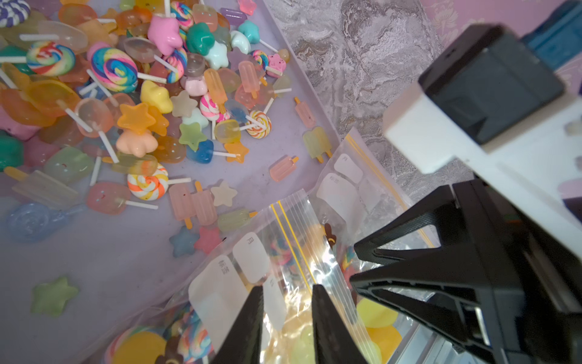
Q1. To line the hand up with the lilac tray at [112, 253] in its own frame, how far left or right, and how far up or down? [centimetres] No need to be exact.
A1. Aligning the claw with the lilac tray at [112, 253] in the tool frame takes 12 centimetres to the left and 2 centimetres down.

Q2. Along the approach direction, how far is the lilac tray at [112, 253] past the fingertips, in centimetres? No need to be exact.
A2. Close to 4 centimetres.

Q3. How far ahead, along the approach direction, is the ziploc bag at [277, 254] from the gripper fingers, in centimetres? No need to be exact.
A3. Looks like 4 centimetres.

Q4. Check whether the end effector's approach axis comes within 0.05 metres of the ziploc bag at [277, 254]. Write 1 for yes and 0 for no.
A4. 1

